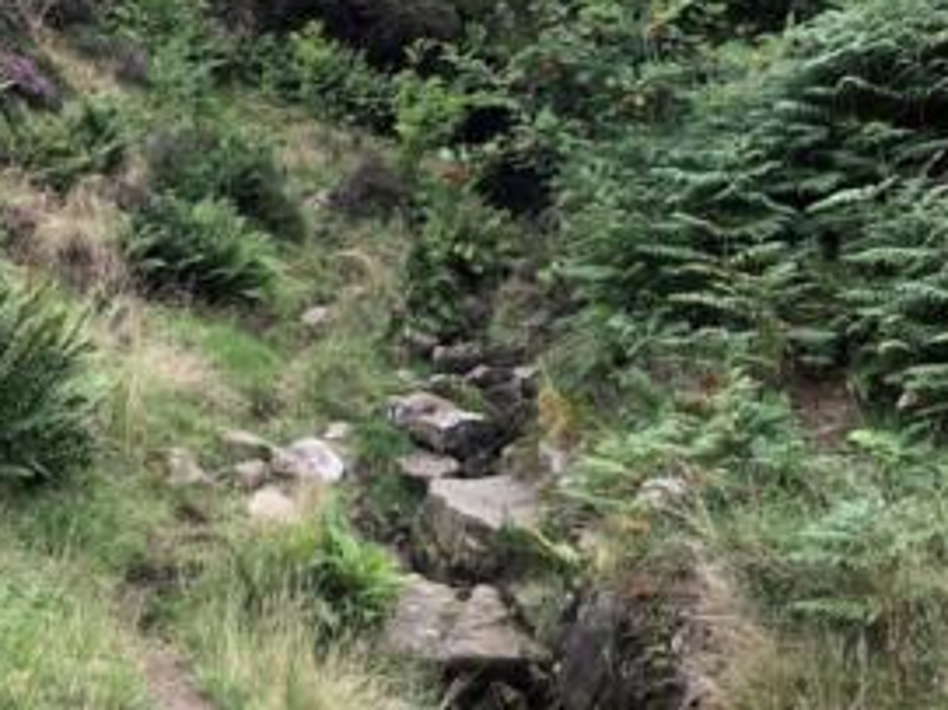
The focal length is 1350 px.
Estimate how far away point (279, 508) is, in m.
6.924
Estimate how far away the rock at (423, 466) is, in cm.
807.0
